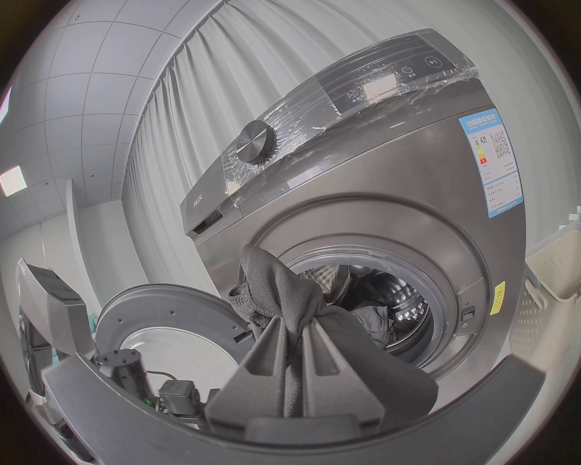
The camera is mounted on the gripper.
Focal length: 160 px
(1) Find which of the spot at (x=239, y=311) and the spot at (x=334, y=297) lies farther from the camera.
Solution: the spot at (x=334, y=297)
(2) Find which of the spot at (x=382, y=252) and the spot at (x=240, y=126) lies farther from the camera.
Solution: the spot at (x=240, y=126)
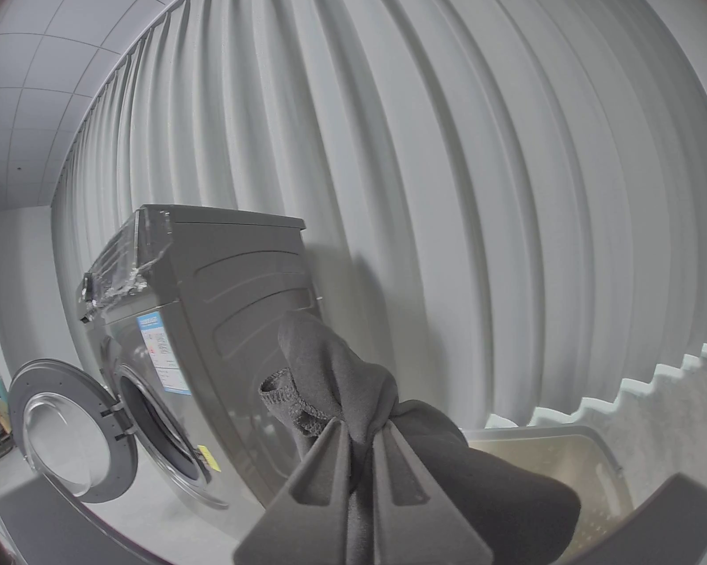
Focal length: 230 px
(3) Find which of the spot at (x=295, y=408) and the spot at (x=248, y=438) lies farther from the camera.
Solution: the spot at (x=248, y=438)
